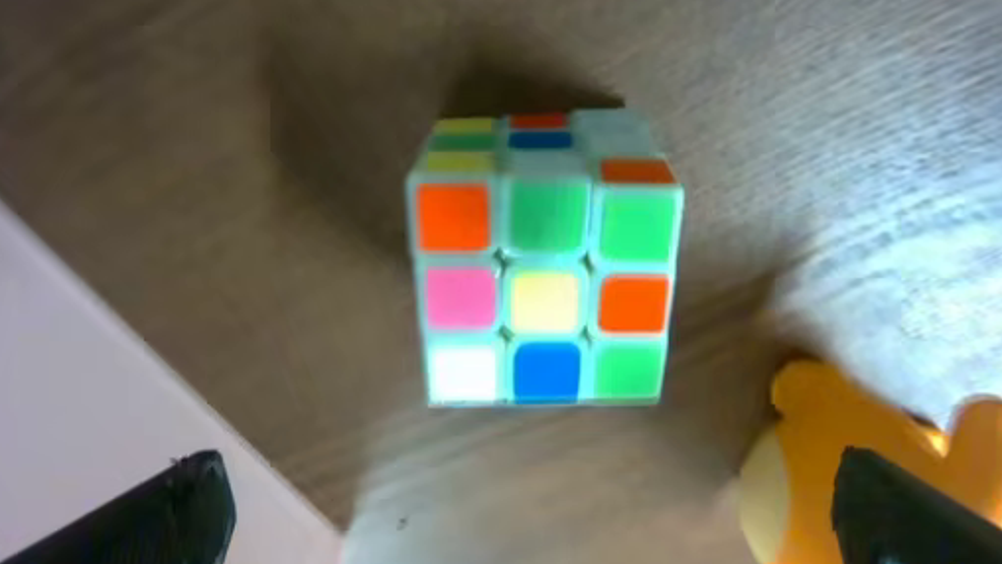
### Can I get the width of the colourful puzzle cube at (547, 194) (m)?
0.055 m.

